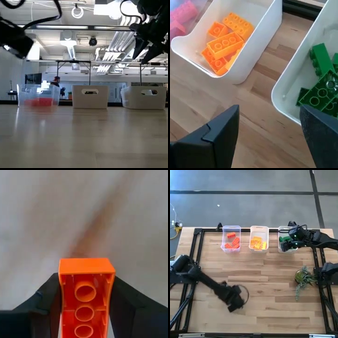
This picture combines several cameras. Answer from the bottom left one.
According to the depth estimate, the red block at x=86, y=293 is 8.9 centimeters from the camera.
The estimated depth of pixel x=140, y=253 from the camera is 10.9 centimeters.
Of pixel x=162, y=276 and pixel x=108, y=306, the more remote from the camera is pixel x=162, y=276.
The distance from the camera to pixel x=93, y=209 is 9.9 centimeters.
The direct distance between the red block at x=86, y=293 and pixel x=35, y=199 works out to 6.9 centimeters.
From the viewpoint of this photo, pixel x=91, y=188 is 9.5 centimeters away.
